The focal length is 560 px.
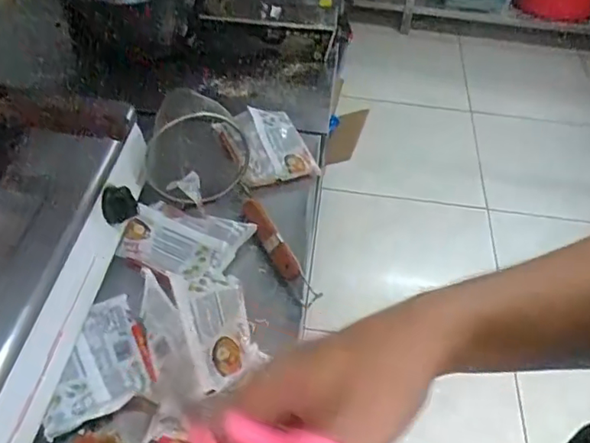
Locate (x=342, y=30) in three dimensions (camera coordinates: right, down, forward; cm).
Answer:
(8.7, -35.2, 104.2)

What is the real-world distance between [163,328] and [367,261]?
4.783 feet

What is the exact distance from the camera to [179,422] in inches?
21.58

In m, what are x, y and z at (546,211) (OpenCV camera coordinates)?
(0.901, -0.037, 2.020)

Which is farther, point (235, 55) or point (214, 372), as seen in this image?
point (235, 55)

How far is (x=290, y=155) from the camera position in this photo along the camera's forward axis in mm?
824

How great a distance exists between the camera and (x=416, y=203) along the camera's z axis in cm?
192.9

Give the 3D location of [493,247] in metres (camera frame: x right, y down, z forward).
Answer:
(0.704, 0.094, 2.004)

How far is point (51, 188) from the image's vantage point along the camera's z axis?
57.1 centimetres

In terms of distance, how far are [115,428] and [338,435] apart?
35.1cm

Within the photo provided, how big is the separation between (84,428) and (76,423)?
0.016 m

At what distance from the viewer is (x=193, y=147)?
832 millimetres

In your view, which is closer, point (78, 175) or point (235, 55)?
point (78, 175)

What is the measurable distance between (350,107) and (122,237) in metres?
1.895

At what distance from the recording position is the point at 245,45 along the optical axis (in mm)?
1026

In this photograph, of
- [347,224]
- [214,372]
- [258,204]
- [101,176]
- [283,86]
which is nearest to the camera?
[214,372]

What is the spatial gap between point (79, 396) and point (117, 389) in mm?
35

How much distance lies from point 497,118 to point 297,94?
5.478ft

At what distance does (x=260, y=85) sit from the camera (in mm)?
1005

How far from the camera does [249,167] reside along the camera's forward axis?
79.2 centimetres

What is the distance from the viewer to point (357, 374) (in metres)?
0.280

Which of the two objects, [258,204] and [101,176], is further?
[258,204]

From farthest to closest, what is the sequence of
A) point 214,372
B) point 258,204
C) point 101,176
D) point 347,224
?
point 347,224 → point 258,204 → point 101,176 → point 214,372
